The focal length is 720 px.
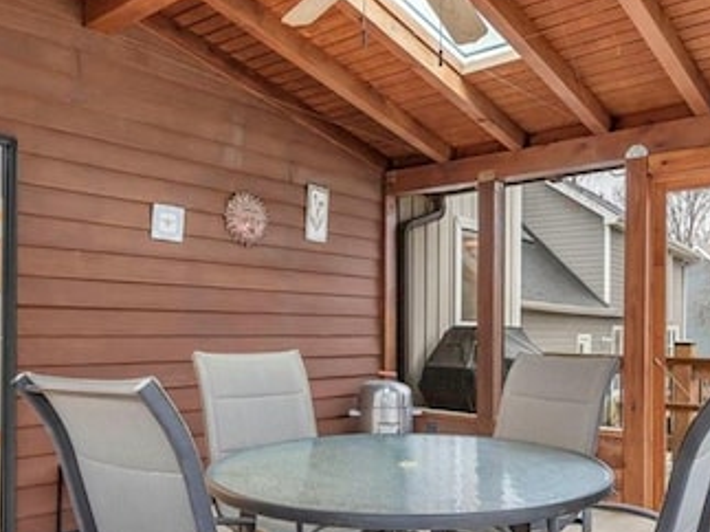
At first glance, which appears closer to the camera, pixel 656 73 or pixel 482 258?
pixel 656 73

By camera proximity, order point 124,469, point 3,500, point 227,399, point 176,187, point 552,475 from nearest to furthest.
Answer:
point 124,469 < point 552,475 < point 227,399 < point 3,500 < point 176,187

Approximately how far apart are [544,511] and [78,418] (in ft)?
3.51

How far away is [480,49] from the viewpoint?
14.4 ft

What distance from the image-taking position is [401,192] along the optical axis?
5711 millimetres

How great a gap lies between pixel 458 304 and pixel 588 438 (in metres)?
3.11

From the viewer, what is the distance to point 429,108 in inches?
197

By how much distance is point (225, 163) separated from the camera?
186 inches

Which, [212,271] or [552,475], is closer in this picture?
[552,475]

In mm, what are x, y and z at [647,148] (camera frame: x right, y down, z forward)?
(1812, -720, 4396)

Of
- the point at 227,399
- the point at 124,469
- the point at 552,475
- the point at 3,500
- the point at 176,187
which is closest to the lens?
the point at 124,469

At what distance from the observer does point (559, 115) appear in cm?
474

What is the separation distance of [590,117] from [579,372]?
2.23 metres

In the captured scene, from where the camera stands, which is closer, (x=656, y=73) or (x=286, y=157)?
(x=656, y=73)

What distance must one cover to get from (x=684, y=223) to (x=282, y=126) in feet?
8.95

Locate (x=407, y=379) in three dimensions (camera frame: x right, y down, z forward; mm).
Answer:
(438, 928, 5759)

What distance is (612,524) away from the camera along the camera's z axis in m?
4.05

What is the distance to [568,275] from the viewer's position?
545 cm

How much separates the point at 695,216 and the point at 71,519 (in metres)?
4.05

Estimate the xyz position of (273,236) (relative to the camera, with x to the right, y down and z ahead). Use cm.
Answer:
(-54, -19, 496)

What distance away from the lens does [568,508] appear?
170 centimetres

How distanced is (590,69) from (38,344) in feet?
11.2

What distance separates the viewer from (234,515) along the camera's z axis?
2521 millimetres
